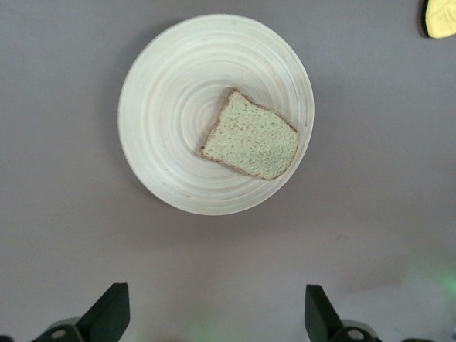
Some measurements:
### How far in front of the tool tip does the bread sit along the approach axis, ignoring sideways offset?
The bread is 331 mm ahead.

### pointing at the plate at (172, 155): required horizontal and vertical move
It needs 90 mm left and 88 mm up.

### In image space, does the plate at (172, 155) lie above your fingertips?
Yes.

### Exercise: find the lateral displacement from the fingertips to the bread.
Best guess: 35 mm right.

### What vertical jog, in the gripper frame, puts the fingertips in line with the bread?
I'd say 107 mm up.

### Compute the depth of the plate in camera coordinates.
474 mm or so.

